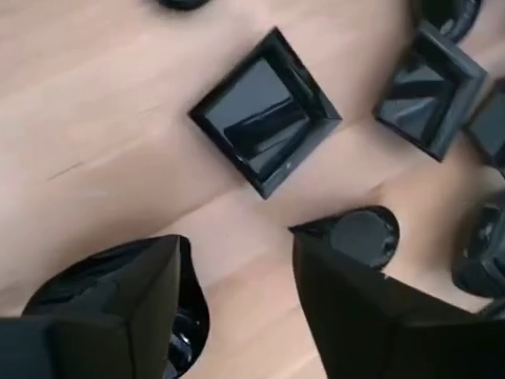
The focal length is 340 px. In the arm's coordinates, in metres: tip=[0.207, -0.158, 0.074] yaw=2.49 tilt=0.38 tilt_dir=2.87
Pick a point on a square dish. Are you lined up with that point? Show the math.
Square dish: pixel (267, 111)
Spot straight below the gripper: (172, 197)
Error right in the picture ≈ 0.052 m
Error up in the picture ≈ 0.047 m
Picture right, in the arm's axes = (cos(yaw), sin(yaw)) = (cos(2.49), sin(2.49)) = (-0.795, 0.606)
Picture up, in the arm's axes = (-sin(yaw), cos(yaw)) = (-0.606, -0.795)
Move = error right * picture right + error up * picture up = 0.052 * (-0.795, 0.606) + 0.047 * (-0.606, -0.795) = (-0.070, -0.006) m
New position = tip + move = (0.207, -0.158) + (-0.070, -0.006) = (0.137, -0.164) m
Length of the move = sqrt((-0.070)^2 + (-0.006)^2) = 0.070 m
Lined up (within 0.02 m)? 0.070 >= 0.02, so no
